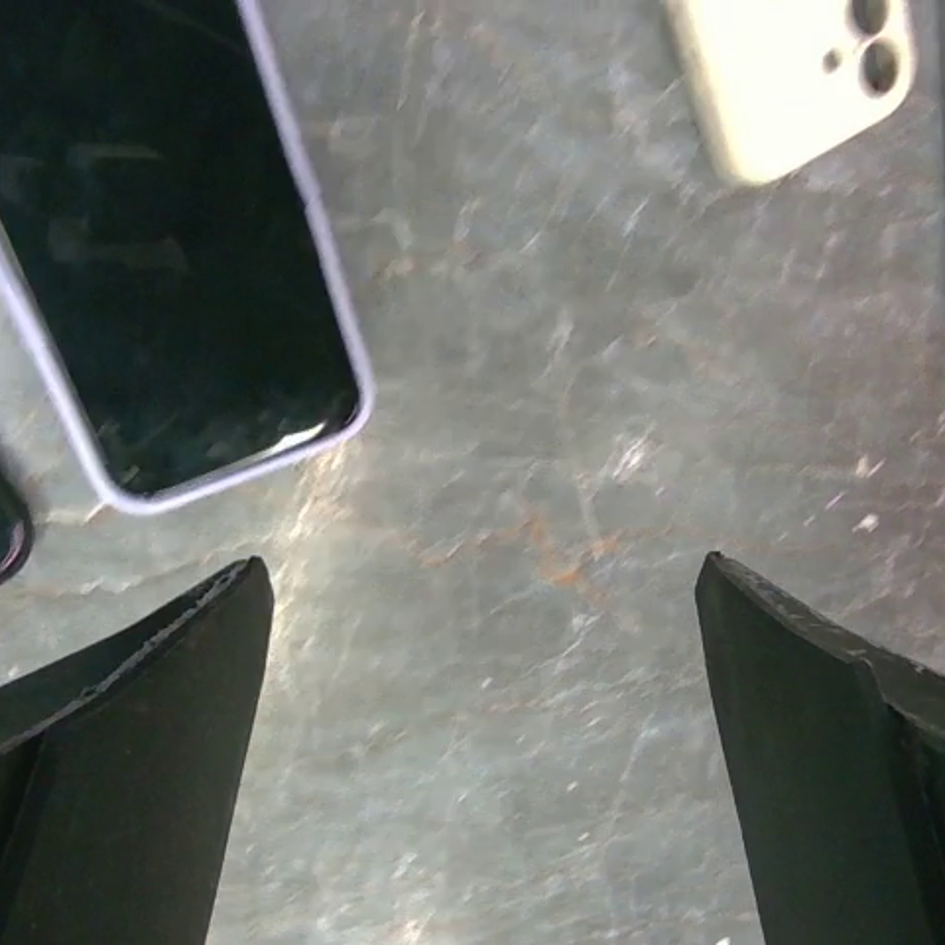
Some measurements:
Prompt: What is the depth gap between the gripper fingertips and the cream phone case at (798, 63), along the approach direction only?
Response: Approx. 6.9 in

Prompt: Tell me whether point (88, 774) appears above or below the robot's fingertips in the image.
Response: Below

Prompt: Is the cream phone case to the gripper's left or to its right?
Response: Right

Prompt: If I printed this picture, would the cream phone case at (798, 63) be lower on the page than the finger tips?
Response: No

